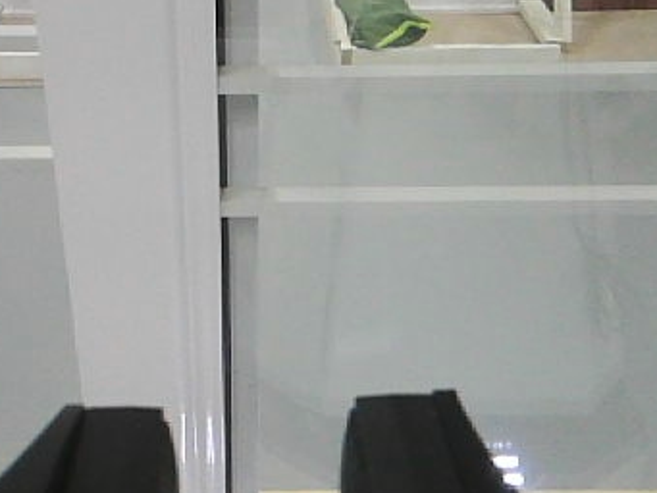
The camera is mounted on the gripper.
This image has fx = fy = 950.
(1) Estimate the camera's range to the spot at <255, 343>.
A: 507 mm
B: 1686 mm
C: 924 mm
Solution: A
(2) the depth at the spot at <68, 131>?
A: 251 mm
B: 150 mm
C: 420 mm
Solution: C
(3) Quick one: depth of the spot at <210, 230>?
A: 454 mm
B: 229 mm
Solution: A
(4) What's the depth to the spot at <648, 145>?
A: 465 mm
B: 820 mm
Solution: A
